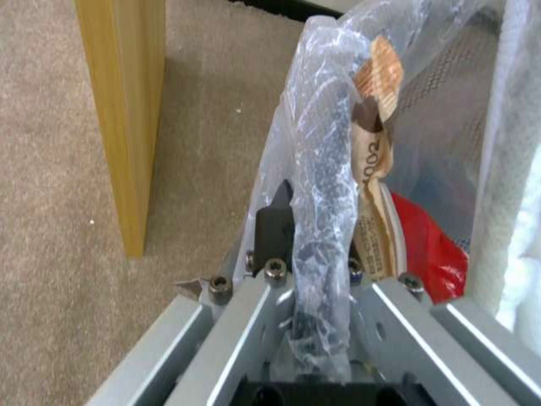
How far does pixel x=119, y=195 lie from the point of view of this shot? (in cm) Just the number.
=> 32.2
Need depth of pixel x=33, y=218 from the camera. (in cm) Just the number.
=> 39.5
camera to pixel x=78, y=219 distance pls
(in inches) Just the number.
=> 16.3
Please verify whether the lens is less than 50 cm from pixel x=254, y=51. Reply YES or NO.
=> NO
